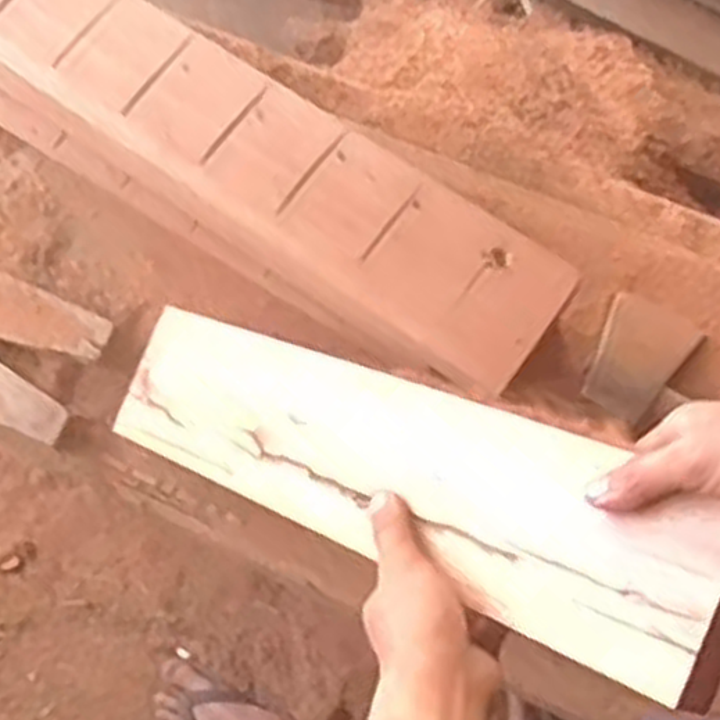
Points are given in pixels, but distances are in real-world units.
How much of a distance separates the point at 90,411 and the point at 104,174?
20.9 centimetres

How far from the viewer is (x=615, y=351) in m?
0.843

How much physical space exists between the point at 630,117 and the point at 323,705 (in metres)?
0.860

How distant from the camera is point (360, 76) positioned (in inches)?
39.75

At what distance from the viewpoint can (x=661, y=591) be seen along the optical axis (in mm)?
524

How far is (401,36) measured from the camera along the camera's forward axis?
105.3cm

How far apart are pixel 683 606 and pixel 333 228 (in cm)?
39.0

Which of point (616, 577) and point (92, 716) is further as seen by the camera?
point (92, 716)

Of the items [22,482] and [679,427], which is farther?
[22,482]

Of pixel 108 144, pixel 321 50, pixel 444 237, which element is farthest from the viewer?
pixel 321 50

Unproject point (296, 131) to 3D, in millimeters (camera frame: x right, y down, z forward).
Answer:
(-49, -175, 805)

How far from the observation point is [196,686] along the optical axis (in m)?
1.380

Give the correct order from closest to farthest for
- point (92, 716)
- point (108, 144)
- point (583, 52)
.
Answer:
point (108, 144) < point (583, 52) < point (92, 716)

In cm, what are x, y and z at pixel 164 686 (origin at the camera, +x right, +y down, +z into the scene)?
(-26.0, 43.3, 138.8)

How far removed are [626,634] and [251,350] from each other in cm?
35.3

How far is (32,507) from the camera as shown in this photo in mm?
1473

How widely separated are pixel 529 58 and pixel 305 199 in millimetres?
337

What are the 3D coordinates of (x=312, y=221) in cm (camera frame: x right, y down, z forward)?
(-3.5, -10.4, 78.8)

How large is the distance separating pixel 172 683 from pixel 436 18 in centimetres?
89.5

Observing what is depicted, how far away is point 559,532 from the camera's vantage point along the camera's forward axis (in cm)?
56.8

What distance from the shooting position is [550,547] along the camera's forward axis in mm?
569

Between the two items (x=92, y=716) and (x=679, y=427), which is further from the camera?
(x=92, y=716)

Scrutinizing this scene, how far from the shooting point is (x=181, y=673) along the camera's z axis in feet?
4.541
